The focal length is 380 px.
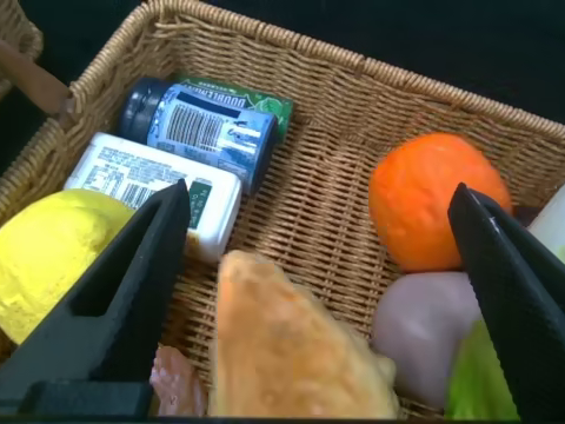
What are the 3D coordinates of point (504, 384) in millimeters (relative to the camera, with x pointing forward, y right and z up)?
(126, 75, -59)

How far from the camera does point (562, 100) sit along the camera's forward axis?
1.111 ft

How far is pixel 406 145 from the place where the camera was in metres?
0.21

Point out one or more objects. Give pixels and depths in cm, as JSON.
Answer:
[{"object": "orange", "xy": [432, 201], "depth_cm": 18.9}]

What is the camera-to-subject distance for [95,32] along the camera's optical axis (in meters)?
0.30

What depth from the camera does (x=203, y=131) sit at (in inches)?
8.06

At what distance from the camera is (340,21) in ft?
1.11

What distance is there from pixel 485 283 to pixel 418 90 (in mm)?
154

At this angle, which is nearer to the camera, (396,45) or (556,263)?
(556,263)

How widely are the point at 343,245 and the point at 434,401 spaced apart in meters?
0.10

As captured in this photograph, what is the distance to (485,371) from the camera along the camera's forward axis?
13.5 cm

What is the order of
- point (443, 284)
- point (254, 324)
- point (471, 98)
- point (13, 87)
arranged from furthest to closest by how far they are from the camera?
point (13, 87)
point (471, 98)
point (443, 284)
point (254, 324)

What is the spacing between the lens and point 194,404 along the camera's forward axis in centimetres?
14.8

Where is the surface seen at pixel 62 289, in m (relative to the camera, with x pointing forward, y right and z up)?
(0.135, -0.077, -0.027)

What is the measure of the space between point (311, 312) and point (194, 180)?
89 millimetres

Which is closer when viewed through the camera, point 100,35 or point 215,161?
point 215,161

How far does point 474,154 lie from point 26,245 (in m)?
0.21

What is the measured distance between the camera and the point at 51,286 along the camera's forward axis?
13.4 cm
